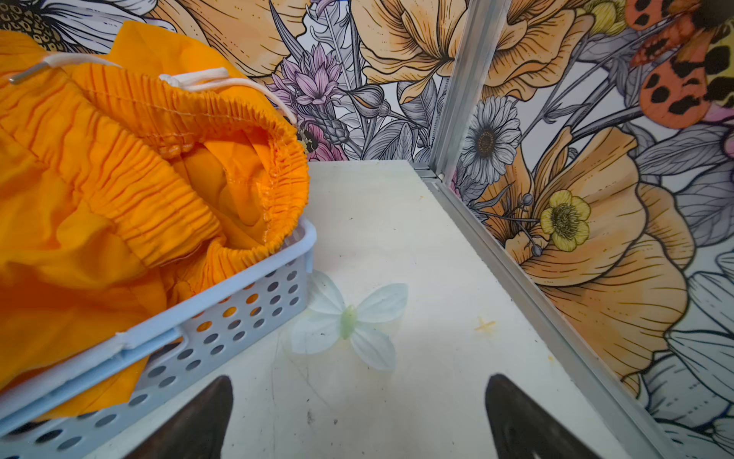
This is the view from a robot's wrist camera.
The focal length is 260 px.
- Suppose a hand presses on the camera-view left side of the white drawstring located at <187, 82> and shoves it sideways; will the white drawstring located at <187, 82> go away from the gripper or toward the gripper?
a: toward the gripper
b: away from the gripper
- a
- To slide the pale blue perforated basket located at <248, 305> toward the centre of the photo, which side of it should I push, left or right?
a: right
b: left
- b
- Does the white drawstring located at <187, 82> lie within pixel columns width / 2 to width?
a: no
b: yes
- a
